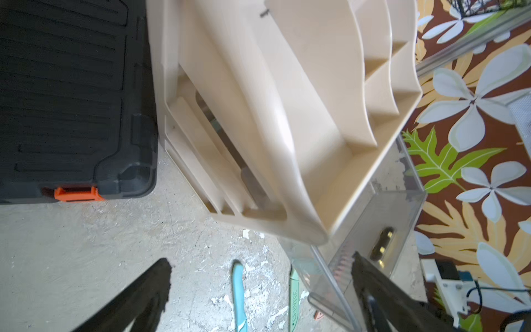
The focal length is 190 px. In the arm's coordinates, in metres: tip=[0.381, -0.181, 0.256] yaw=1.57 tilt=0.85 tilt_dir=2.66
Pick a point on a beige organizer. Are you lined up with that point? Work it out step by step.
Beige organizer: pixel (288, 88)
Spot straight below the gripper: (194, 233)
Error right in the image: about 0.026 m
Error up in the image: about 0.113 m
Image right, in the arm's axes = (cos(yaw), sin(yaw)) = (cos(1.57), sin(1.57)) = (0.001, 1.000)
Image up, in the arm's axes = (-sin(yaw), cos(yaw)) = (-1.000, 0.001)
Move = error right * image right + error up * image up = 0.026 * (0.001, 1.000) + 0.113 * (-1.000, 0.001) = (-0.113, 0.026) m
Goal = tip + move = (0.381, -0.181) + (-0.113, 0.026) = (0.268, -0.155) m
Distance to move = sqrt((-0.113)^2 + 0.026^2) = 0.116 m
Lined up (within 0.02 m)? 0.116 >= 0.02, so no
